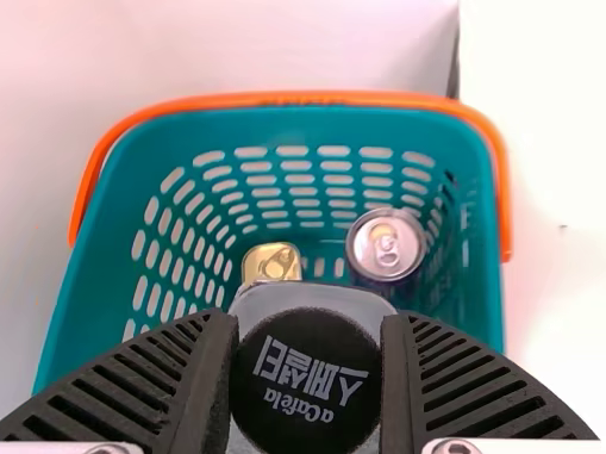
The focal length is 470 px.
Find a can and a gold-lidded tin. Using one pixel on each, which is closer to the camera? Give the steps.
Can: at (386, 244), depth ~ 32.2 cm
Gold-lidded tin: at (273, 261), depth ~ 43.7 cm
Comparison: 32.2 < 43.7
Closer: can
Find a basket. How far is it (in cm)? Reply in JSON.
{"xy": [198, 179], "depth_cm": 38.6}
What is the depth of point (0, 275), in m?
0.358
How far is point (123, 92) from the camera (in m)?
0.468
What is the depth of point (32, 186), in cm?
37.9
